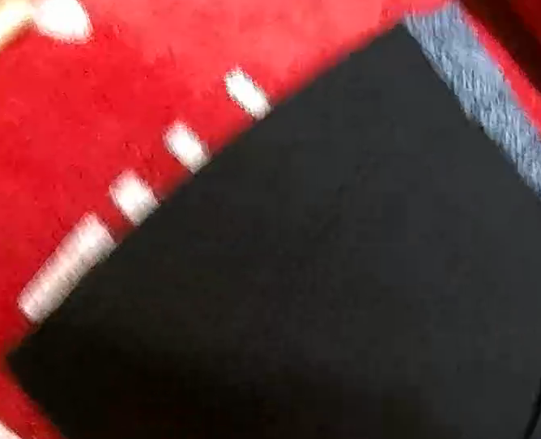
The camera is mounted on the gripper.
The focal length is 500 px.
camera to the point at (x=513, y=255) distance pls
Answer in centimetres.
The camera is 15.2 centimetres from the point at (x=513, y=255).
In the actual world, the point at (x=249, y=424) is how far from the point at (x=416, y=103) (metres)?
Approximately 0.108 metres.
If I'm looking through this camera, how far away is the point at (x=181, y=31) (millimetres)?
Approximately 155 millimetres.
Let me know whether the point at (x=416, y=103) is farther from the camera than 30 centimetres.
No
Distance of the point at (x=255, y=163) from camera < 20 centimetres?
Yes
